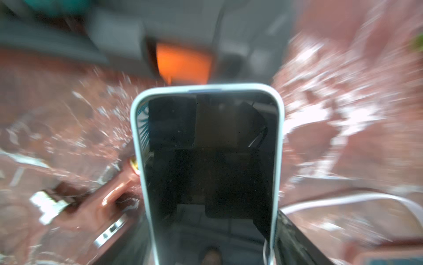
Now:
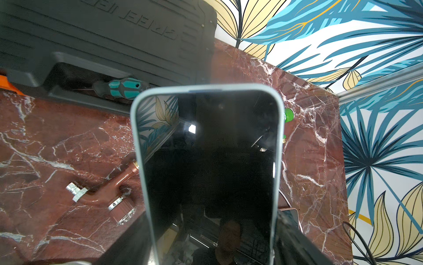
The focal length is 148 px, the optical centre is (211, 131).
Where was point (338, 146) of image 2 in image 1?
out of view
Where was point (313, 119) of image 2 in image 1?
out of view
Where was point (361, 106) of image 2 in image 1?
out of view
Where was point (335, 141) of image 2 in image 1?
out of view
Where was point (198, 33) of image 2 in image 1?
out of view
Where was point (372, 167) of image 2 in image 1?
out of view
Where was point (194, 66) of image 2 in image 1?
out of view
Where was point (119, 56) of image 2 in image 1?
out of view
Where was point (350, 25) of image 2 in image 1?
out of view
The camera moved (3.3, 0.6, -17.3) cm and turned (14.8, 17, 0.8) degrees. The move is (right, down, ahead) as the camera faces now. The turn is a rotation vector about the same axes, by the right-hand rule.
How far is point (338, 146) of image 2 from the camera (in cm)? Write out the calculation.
Same point in image 1: out of view, so can't triangulate
Depth by eye: about 56.7 cm
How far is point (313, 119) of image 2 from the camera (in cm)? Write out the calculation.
Same point in image 1: out of view, so can't triangulate
Depth by eye: about 53.5 cm
